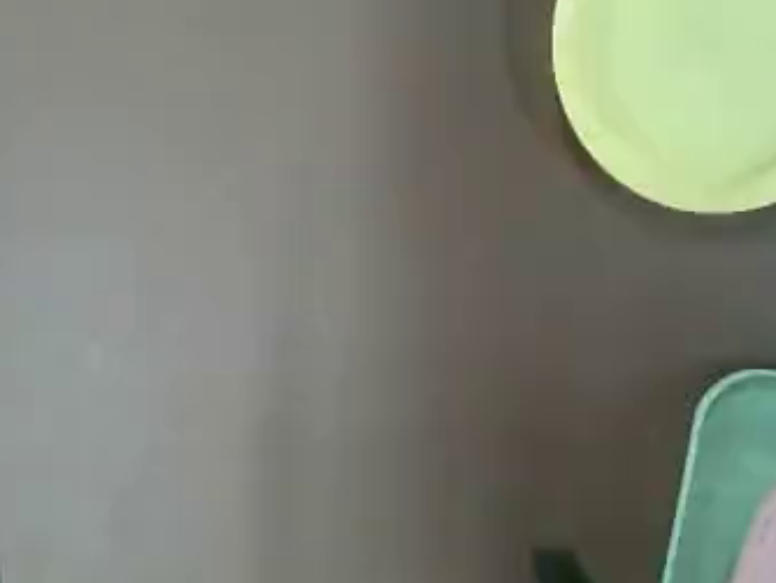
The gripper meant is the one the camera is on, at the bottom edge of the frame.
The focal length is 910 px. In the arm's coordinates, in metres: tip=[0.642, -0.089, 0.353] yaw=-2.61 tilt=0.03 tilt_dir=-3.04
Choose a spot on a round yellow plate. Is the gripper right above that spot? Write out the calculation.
Round yellow plate: pixel (728, 3)
Where the gripper would land: (294, 272)
Gap right in the image ~ 0.235 m
Gap up in the image ~ 0.146 m
Image right, in the arm's axes = (cos(yaw), sin(yaw)) = (cos(-2.61), sin(-2.61)) = (-0.862, -0.507)
Image up, in the arm's axes = (-sin(yaw), cos(yaw)) = (0.507, -0.862)
Move = gap right * image right + gap up * image up = 0.235 * (-0.862, -0.507) + 0.146 * (0.507, -0.862) = (-0.129, -0.245) m
Goal = tip + move = (0.642, -0.089) + (-0.129, -0.245) = (0.513, -0.334) m
Length of the move = sqrt((-0.129)**2 + (-0.245)**2) = 0.277 m
Lined up (within 0.02 m)? 0.277 >= 0.02, so no
